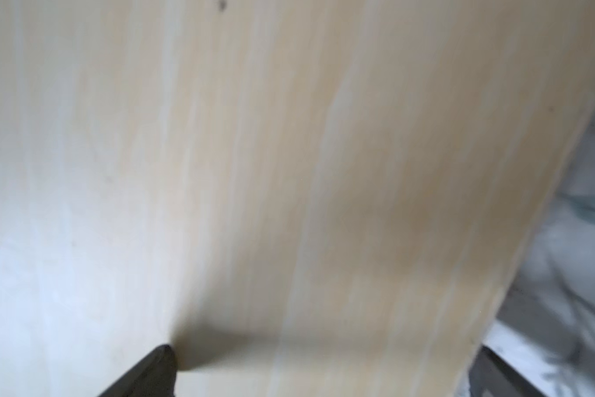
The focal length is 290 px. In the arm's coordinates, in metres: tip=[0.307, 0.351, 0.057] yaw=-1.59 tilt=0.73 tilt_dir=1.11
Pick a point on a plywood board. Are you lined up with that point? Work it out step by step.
Plywood board: at (246, 144)
Going straight down, the gripper lands at: (327, 364)
Offset right in the image ≈ -0.013 m
Offset up in the image ≈ 0.065 m
Image right, in the arm's axes = (cos(yaw), sin(yaw)) = (cos(-1.59), sin(-1.59)) = (-0.019, -1.000)
Image up, in the arm's axes = (-sin(yaw), cos(yaw)) = (1.000, -0.019)
Move = offset right × image right + offset up × image up = -0.013 × (-0.019, -1.000) + 0.065 × (1.000, -0.019) = (0.065, 0.012) m
Goal = tip + move = (0.307, 0.351) + (0.065, 0.012) = (0.372, 0.363) m
Distance to move = √(0.065² + 0.012²) = 0.066 m
Lined up (within 0.02 m)? 0.066 ≥ 0.02, so no
